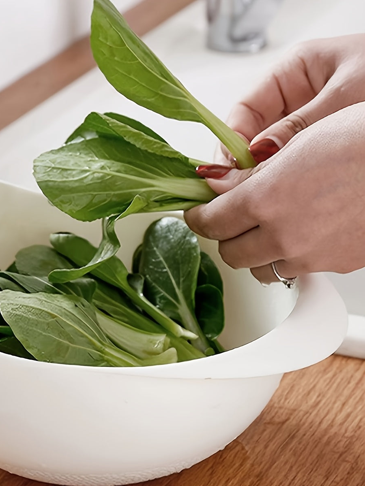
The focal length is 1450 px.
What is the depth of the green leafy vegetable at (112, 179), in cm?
78.0
